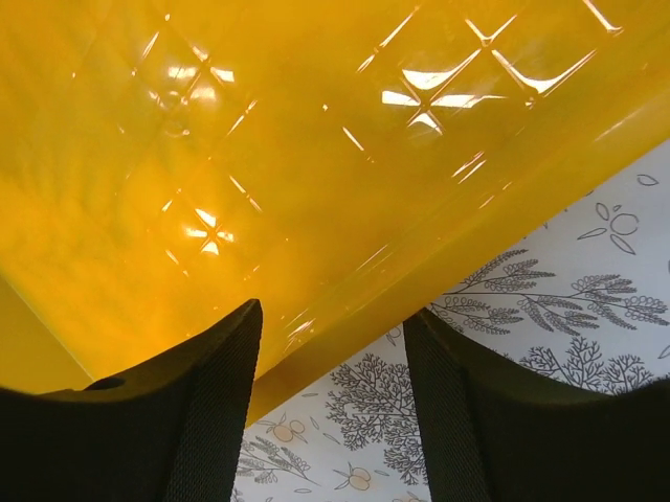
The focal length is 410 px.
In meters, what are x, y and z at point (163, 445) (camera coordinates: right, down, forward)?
(-0.028, 0.031, 0.066)

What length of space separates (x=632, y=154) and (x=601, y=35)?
7.0 cm

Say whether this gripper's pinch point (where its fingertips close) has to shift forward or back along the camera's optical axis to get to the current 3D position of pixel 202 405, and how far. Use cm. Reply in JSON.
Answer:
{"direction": "back", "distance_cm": 6.5}

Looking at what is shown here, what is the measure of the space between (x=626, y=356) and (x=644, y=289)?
0.03 m

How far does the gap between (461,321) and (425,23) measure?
11.5cm

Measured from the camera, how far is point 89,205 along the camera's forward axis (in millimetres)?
220

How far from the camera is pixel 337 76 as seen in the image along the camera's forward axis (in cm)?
15.9

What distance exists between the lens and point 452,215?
160mm

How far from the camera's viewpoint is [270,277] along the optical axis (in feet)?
0.64

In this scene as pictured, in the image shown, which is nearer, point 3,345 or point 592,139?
point 592,139

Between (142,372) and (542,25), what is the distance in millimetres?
154

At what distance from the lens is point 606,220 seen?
14.4 centimetres

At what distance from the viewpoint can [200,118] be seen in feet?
0.60

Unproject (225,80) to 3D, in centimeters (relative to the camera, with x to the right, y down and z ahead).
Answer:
(-4.7, -7.5, 17.4)

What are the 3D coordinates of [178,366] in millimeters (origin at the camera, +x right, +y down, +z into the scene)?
(-33, 23, 85)

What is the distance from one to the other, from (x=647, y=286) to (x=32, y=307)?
32.6 centimetres

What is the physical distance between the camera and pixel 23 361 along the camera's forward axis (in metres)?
0.24

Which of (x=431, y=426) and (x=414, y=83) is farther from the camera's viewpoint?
(x=414, y=83)

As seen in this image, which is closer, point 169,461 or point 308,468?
point 169,461

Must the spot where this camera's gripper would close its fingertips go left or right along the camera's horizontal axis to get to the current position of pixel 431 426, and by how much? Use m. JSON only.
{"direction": "right", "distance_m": 0.026}

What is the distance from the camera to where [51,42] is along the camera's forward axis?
0.20m

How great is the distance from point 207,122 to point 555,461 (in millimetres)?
178

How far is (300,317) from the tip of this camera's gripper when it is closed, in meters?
0.05

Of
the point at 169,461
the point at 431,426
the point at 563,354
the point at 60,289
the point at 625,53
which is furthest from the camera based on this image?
the point at 60,289

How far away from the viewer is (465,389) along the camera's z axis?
0.258 ft

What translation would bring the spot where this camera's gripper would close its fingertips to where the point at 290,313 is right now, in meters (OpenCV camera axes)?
(-0.020, 0.009, 0.049)

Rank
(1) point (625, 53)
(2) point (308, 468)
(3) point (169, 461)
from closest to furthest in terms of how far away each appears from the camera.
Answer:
(3) point (169, 461)
(1) point (625, 53)
(2) point (308, 468)
